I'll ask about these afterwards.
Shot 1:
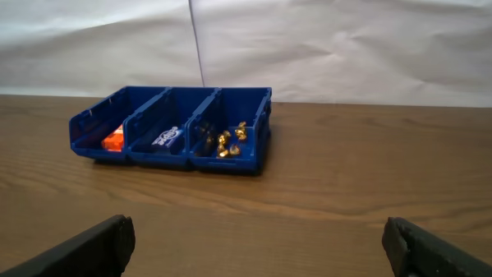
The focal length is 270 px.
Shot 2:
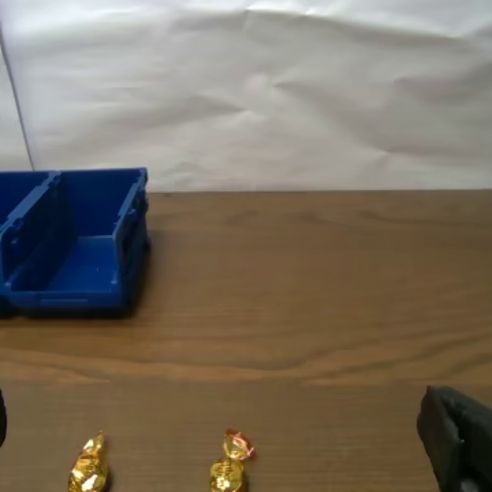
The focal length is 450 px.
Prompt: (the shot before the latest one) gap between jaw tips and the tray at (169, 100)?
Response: about 43.3 cm

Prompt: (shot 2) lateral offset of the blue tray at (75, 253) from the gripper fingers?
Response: 15.5 cm left

